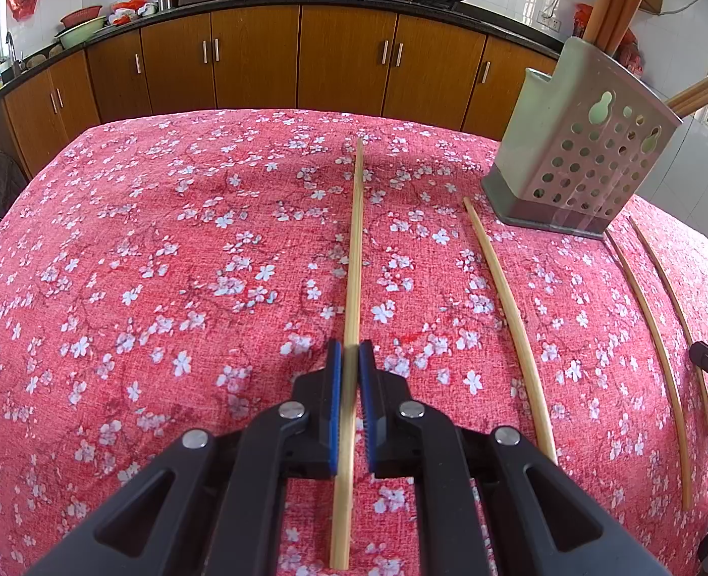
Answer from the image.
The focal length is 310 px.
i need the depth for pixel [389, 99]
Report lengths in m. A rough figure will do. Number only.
1.14

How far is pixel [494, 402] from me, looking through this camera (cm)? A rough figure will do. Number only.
12

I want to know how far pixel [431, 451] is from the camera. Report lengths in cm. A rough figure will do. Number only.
6

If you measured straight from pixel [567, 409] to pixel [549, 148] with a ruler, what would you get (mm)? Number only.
151

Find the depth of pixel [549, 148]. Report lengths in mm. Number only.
150

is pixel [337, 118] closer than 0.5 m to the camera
yep

